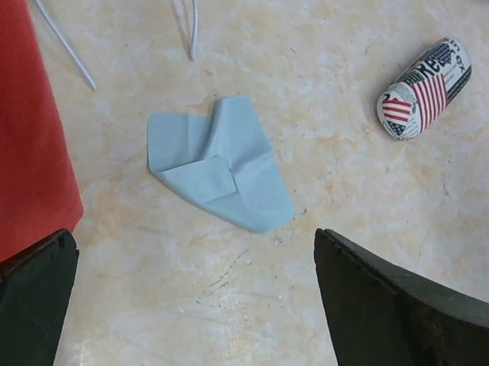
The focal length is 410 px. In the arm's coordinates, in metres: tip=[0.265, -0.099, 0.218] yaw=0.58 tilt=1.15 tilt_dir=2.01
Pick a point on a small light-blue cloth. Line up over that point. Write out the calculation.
Small light-blue cloth: pixel (216, 161)
Spot straight below the gripper: (125, 271)
Offset right in the image ≈ 0.078 m
Offset up in the image ≈ 0.101 m
Image right, in the arm's axes = (cos(yaw), sin(yaw)) = (cos(0.58), sin(0.58)) = (0.836, 0.548)
Image up, in the arm's axes = (-sin(yaw), cos(yaw)) = (-0.548, 0.836)
Move = offset right × image right + offset up × image up = 0.078 × (0.836, 0.548) + 0.101 × (-0.548, 0.836) = (0.010, 0.127) m
Target = tip + move = (0.265, -0.099) + (0.010, 0.127) = (0.275, 0.028) m
Distance to move = √(0.010² + 0.127²) = 0.127 m
Already lined up (within 0.02 m)? 0.127 ≥ 0.02, so no
